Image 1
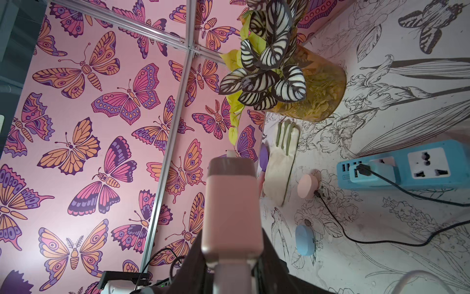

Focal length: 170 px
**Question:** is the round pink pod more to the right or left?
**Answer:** Right

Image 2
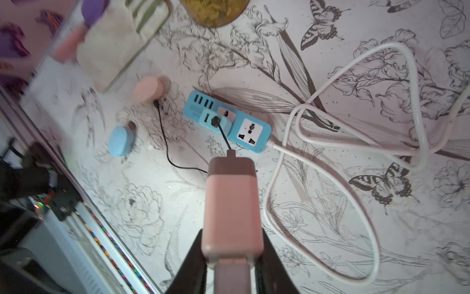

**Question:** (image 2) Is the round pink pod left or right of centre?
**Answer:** Left

